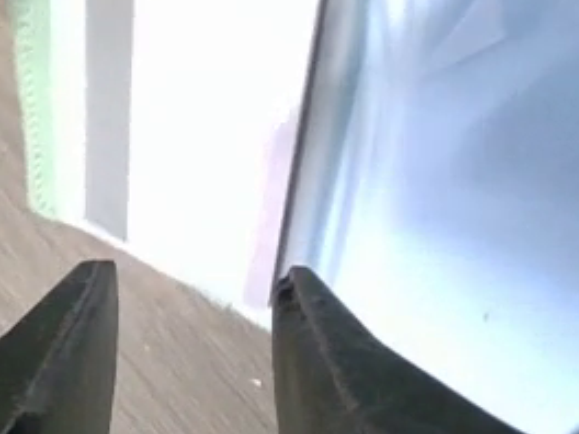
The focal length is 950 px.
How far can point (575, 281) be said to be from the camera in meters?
0.16

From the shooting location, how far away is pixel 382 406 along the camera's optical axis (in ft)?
0.29

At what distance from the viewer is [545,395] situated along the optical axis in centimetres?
17.0

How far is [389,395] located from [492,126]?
0.219ft

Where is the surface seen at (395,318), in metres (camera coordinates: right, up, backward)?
(0.019, -0.018, -0.177)

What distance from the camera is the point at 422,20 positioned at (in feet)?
0.47

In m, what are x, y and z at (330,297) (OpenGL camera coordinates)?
(0.005, -0.010, -0.127)

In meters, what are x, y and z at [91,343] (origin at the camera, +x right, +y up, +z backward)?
(-0.024, -0.015, -0.113)

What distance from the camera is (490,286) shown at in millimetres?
164

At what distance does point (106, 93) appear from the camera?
0.19 m

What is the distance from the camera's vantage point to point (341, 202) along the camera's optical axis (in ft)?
0.56

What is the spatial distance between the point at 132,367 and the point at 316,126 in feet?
0.37

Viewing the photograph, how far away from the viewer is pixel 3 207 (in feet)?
0.81

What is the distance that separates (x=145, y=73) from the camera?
0.18 meters
